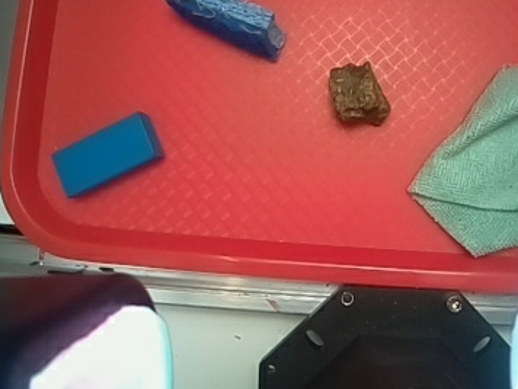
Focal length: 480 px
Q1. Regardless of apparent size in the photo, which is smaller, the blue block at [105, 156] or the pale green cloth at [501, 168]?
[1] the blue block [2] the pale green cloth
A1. 1

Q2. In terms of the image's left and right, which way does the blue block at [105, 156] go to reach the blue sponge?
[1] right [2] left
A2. 1

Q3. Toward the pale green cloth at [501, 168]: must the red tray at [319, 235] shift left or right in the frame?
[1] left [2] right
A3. 2

